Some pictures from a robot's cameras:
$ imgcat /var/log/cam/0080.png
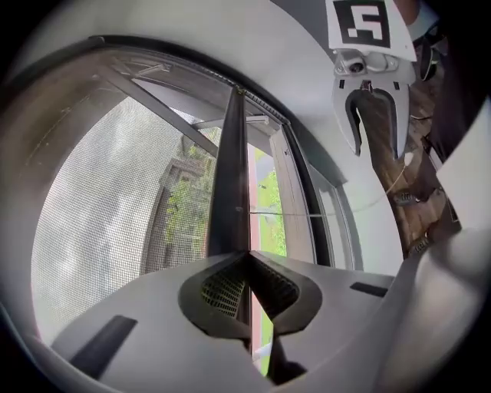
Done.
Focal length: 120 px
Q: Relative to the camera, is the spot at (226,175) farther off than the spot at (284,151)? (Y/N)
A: N.
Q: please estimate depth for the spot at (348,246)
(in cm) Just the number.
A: 67.9
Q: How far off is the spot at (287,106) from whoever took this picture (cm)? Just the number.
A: 36.9
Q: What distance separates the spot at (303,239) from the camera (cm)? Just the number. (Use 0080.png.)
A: 24.5
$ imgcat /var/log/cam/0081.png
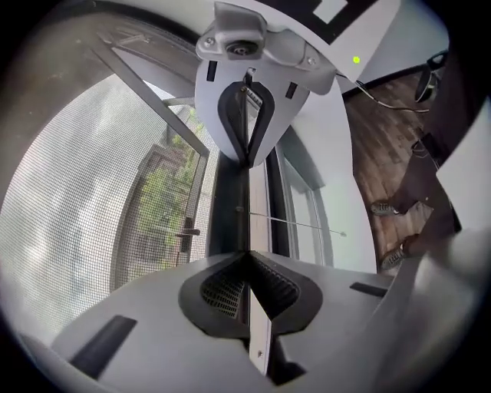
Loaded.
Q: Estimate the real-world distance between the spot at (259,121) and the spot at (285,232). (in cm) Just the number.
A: 16.4
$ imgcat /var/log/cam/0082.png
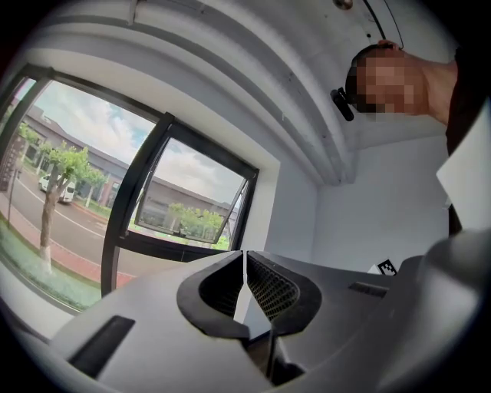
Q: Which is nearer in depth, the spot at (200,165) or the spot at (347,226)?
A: spot at (200,165)
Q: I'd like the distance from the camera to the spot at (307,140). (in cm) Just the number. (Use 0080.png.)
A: 50.9
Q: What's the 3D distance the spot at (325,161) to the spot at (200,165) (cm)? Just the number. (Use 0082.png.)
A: 121.0
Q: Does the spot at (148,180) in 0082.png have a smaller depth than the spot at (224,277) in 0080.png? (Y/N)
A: N.
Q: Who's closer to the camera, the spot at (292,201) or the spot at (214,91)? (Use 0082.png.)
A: spot at (214,91)
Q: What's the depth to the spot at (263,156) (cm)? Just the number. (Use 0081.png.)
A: 12.4
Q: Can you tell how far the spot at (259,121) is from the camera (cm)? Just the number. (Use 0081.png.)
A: 10.0
